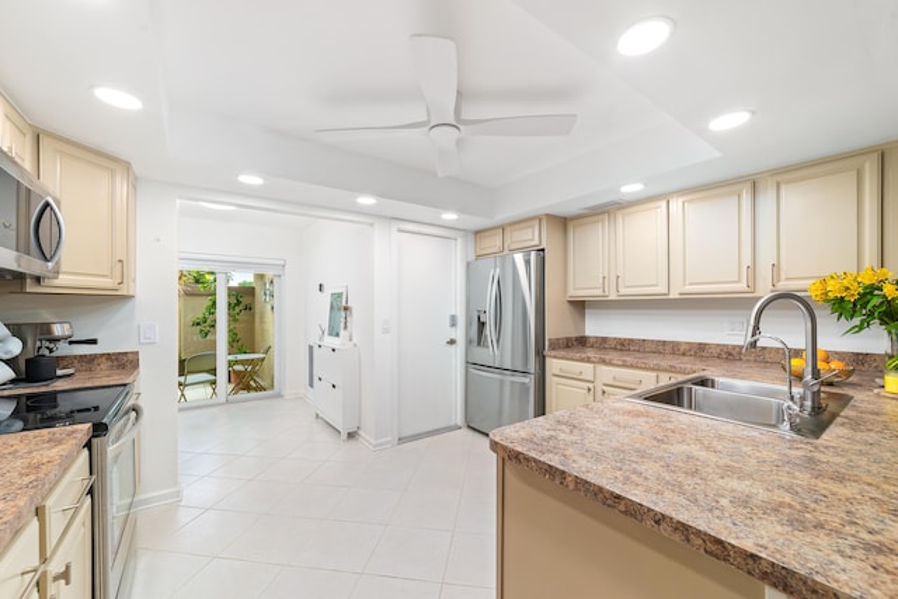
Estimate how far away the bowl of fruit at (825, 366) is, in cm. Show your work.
Edge pixels: (790, 359), (854, 371)
Physical size ≈ 31.6 cm
Size in pixels = √((854 − 790)² + (371 − 359)²) = 65 px
Focal length ≈ 370 px
Depth = focal length × physical size ÷ size in pixels = 370 × 31.6 ÷ 65 = 179.9 cm
